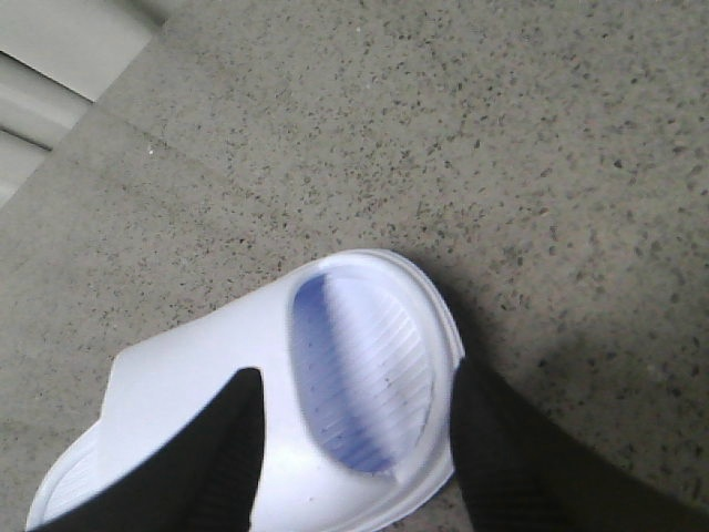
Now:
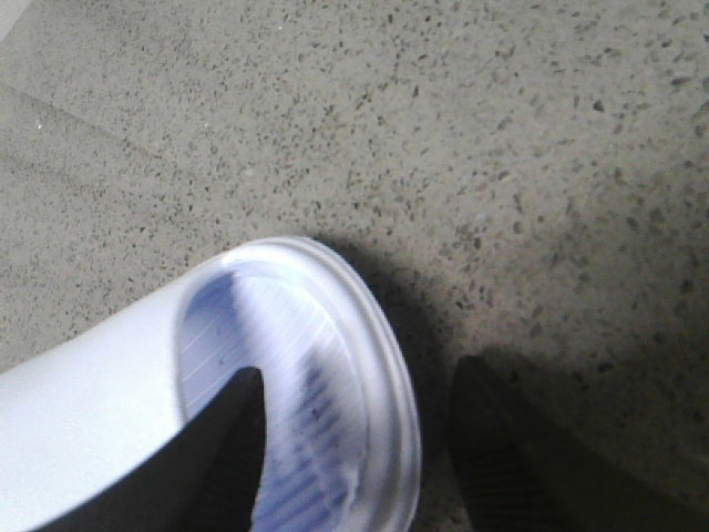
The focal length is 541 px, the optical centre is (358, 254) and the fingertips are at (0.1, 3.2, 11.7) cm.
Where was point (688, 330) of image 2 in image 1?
[674, 330]
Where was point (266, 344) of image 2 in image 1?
[350, 329]
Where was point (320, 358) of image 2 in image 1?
[395, 339]
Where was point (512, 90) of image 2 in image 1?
[553, 147]
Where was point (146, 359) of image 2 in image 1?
[267, 331]
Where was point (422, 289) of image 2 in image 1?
[474, 295]
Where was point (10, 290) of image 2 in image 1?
[119, 287]
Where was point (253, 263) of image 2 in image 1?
[344, 267]
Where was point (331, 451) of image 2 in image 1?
[400, 409]
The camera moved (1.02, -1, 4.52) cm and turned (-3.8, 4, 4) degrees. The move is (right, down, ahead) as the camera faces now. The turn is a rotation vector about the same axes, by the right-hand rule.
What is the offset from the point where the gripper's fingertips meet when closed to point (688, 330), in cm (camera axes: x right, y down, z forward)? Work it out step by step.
In image 1: (674, 330)
Lens distortion: small
Without the rotation = (674, 330) rotated by (3.8, -4, -4) degrees = (627, 272)
Shift in x = 627 - 688 = -61 px
Pixels from centre = 627 - 358 = 269 px
Depth = (focal length * move right - pixels from centre * move ahead) / shift = (541 * 1.02 - 269 * 4.52) / (-61) = (551.82 - 1215.88) / (-61) = -664.06 / (-61) = 10.9 cm
Right of the camera = (x - centre x) * depth / focal length = (688 - 358) * 10.9 / 541 = 6.6 cm
Down from the camera = (y - centre y) * depth / focal length = (330 - 254) * 10.9 / 541 = 1.5 cm
Offset = (right, down, depth) - fingertips = (6.6, 1.5, 10.9) - (0.1, 3.2, 11.7) = (6.5, -1.7, -0.8) cm
If I closed now, would that point be between the fingertips? no
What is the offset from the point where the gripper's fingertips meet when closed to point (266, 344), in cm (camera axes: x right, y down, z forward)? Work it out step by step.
In image 1: (350, 329)
Lens distortion: small
Without the rotation = (350, 329) rotated by (3.8, -4, -4) degrees = (316, 295)
Shift in x = 316 - 266 = 50 px
Pixels from centre = 316 - 358 = -42 px
Depth = (focal length * move right - pixels from centre * move ahead) / shift = (541 * 1.02 - (-42) * 4.52) / 50 = (551.82 - (-189.84)) / 50 = 741.66 / 50 = 14.8 cm
Right of the camera = (x - centre x) * depth / focal length = (266 - 358) * 14.8 / 541 = -2.5 cm
Down from the camera = (y - centre y) * depth / focal length = (344 - 254) * 14.8 / 541 = 2.5 cm
Offset = (right, down, depth) - fingertips = (-2.5, 2.5, 14.8) - (0.1, 3.2, 11.7) = (-2.6, -0.7, 3.1) cm
If I closed now, would that point be between the fingertips? no
